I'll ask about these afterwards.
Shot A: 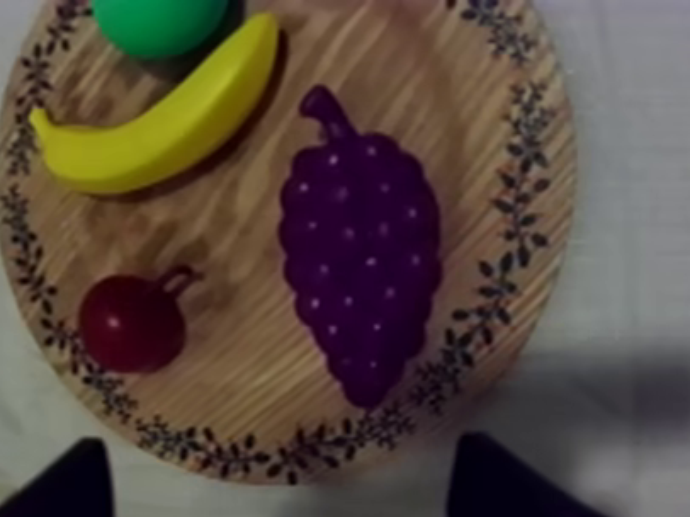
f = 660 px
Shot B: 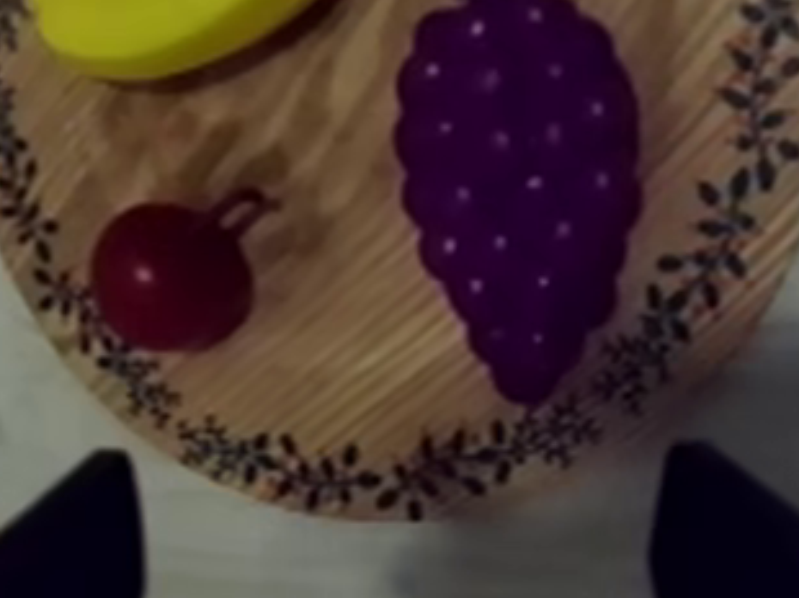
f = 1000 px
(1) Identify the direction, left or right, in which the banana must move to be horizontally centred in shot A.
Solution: right
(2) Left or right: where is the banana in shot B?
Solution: left
